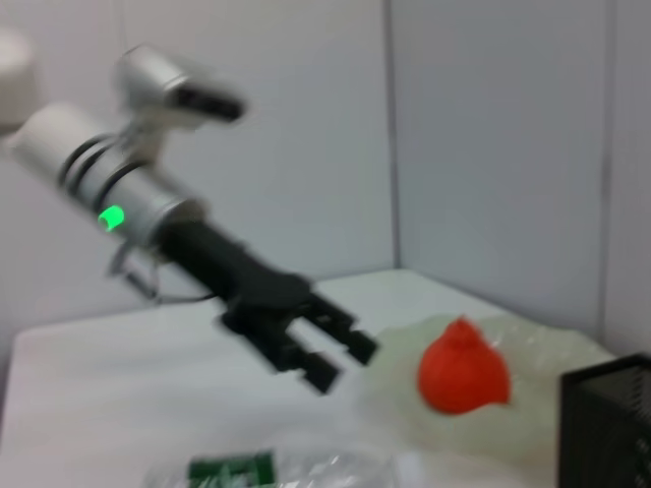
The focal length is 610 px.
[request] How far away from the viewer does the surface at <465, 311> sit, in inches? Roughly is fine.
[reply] 33 in
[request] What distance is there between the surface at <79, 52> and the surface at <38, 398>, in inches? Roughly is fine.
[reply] 18 in
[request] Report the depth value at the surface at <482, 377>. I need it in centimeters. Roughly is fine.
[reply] 53 cm
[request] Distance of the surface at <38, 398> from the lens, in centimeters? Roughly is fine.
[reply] 63 cm
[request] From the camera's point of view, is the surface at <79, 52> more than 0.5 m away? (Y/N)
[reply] Y
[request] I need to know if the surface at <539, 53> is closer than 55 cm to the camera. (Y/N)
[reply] N
